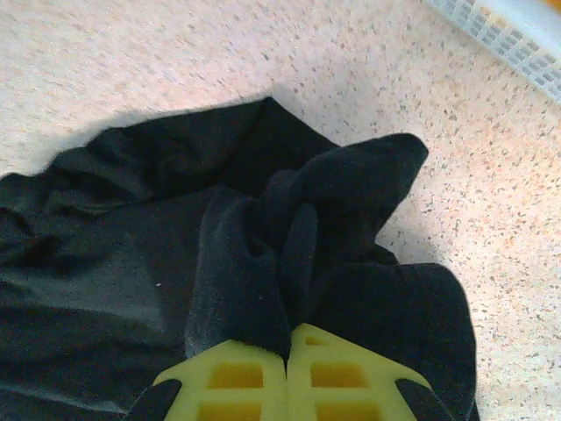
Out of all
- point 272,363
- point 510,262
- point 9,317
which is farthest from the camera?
point 9,317

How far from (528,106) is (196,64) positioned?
25.3 centimetres

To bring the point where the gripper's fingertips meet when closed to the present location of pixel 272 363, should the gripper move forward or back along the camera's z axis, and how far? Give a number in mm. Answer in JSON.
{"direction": "back", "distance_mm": 24}

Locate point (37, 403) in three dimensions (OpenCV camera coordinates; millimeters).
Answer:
(-206, 159, 286)

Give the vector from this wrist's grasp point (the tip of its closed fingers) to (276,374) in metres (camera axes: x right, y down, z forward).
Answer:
(-0.002, -0.004, -0.028)

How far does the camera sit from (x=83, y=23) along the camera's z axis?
30.4 cm

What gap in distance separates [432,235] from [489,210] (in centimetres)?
4.3

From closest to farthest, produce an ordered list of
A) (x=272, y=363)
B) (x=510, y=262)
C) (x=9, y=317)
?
1. (x=272, y=363)
2. (x=510, y=262)
3. (x=9, y=317)

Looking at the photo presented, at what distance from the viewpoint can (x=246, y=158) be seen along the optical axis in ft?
0.896

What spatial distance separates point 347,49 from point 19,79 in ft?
0.990

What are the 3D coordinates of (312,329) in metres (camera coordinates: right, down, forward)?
(0.008, 0.029, 0.085)

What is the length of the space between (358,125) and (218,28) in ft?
0.460

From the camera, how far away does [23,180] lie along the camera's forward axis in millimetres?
273

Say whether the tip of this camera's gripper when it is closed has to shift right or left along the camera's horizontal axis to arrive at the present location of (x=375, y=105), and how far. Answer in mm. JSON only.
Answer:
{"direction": "right", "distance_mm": 69}

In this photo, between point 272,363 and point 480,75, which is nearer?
point 272,363

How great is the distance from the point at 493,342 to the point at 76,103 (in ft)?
1.297

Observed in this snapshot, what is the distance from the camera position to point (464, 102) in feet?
0.807

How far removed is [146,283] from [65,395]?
0.118 meters

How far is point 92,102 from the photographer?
0.304 meters

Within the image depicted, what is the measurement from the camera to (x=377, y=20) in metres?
0.256

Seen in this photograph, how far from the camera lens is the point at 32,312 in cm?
28.9

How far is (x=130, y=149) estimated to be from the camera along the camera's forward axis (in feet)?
0.899

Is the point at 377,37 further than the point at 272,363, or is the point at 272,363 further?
the point at 377,37

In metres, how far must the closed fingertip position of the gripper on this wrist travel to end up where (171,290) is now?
0.189

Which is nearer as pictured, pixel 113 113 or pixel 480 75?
pixel 480 75

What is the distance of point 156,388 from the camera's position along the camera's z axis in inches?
2.39

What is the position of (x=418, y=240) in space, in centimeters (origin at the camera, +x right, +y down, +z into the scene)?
(10.2, 2.0, 25.5)
